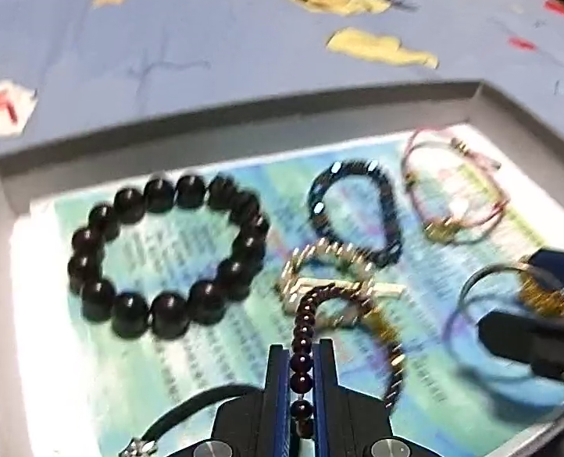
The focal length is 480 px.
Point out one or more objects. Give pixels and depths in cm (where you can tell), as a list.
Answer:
- silver bangle [491, 285]
- black bead bracelet [167, 257]
- shallow grey tray [226, 117]: 23.1 cm
- dark garnet bead strand [304, 327]

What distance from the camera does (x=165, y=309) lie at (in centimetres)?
16.8

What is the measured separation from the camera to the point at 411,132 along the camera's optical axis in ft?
0.93

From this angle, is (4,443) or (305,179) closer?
(4,443)

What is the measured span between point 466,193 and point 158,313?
0.574 ft

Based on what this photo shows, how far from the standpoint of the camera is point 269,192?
23.3cm

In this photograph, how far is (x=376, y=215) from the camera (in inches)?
9.07

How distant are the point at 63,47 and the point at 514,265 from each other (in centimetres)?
35.2

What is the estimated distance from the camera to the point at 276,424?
87 mm

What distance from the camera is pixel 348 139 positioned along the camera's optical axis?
267 mm

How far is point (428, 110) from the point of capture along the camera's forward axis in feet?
0.92

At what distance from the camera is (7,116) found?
258 millimetres

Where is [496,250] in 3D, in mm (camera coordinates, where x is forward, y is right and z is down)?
(221, 106, 11)

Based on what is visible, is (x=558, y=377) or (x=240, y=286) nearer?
(x=558, y=377)

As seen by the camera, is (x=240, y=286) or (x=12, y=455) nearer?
(x=12, y=455)

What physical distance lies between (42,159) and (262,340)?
0.423 feet

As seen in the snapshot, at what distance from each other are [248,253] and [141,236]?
0.163 ft

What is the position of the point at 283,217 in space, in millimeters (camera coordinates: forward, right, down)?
(222, 1, -5)
